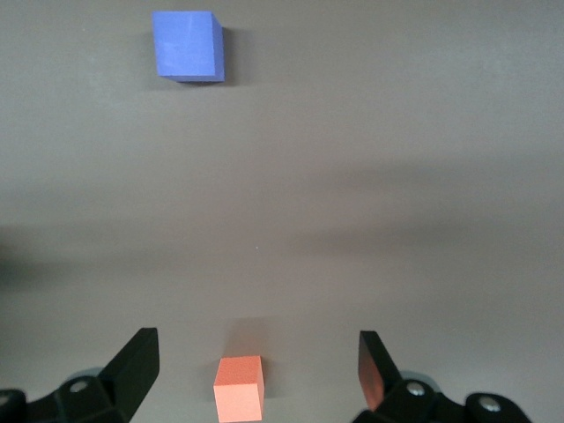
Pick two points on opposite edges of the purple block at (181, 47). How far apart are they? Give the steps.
Real span ≈ 7.3 cm
Edges: (154, 48), (223, 46)
Apparent span = √((223 − 154)² + (48 − 46)²) = 69 px
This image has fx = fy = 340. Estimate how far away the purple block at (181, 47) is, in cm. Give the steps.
Distance from the camera = focal length × real span / apparent span = 340 × 7.3 / 69 = 36.0 cm
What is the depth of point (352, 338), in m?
0.51
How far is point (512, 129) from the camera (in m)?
0.43
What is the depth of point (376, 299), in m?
0.49
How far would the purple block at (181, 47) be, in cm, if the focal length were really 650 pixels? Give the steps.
Distance from the camera = focal length × real span / apparent span = 650 × 7.3 / 69 = 68.8 cm
